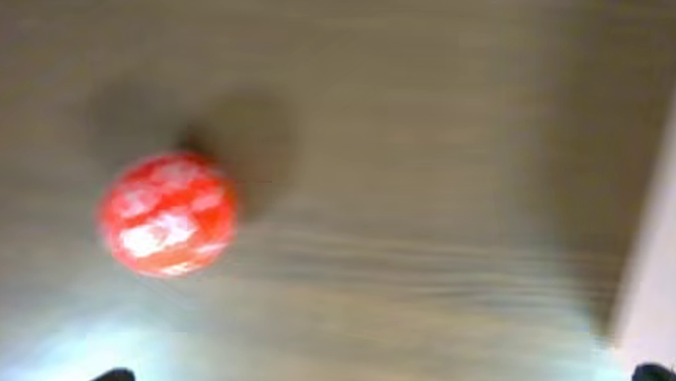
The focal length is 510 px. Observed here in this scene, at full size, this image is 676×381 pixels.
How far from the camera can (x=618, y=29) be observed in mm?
257

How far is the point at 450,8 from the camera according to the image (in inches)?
10.68

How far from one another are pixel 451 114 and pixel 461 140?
0.052 feet

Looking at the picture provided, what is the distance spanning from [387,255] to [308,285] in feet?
0.171

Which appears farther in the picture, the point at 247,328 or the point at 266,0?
the point at 247,328

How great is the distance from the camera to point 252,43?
294mm

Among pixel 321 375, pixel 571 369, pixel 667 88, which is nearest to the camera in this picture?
pixel 667 88

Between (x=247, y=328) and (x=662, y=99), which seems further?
(x=247, y=328)

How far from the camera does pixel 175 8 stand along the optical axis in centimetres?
29.8

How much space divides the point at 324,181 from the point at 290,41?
80 mm

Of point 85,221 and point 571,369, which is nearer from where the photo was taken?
point 571,369

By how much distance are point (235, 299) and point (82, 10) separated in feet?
0.619

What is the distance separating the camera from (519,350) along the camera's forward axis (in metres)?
0.296

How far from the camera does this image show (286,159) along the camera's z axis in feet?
0.990

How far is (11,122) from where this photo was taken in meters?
0.328

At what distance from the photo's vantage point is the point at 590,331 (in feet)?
0.938

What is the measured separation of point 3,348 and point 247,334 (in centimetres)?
17.0

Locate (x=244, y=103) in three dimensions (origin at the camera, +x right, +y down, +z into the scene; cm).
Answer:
(-5.2, -4.9, 30.1)

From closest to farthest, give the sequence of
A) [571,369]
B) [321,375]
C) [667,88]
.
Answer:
[667,88]
[571,369]
[321,375]

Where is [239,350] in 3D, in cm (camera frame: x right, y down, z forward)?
(-6.2, 10.2, 32.8)

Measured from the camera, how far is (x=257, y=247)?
1.031ft

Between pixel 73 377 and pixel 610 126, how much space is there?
373 mm

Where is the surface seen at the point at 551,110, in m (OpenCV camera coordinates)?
(0.116, -0.043, 0.270)
